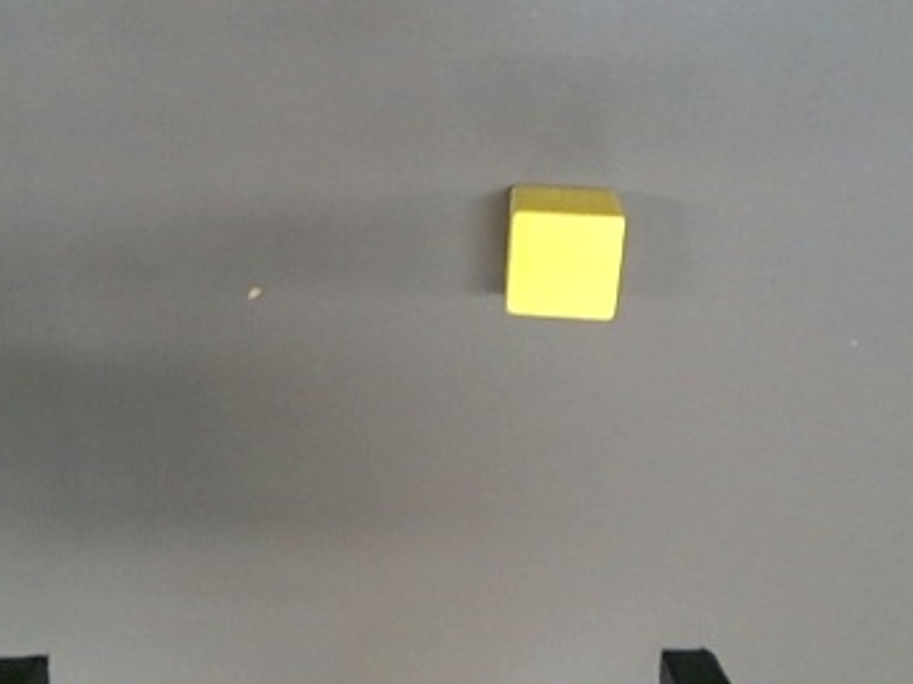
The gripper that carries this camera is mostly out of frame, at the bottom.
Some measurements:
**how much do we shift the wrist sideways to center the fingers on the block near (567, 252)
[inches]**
3.1 inches to the right or so.

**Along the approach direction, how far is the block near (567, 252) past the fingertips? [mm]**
About 312 millimetres along the axis.

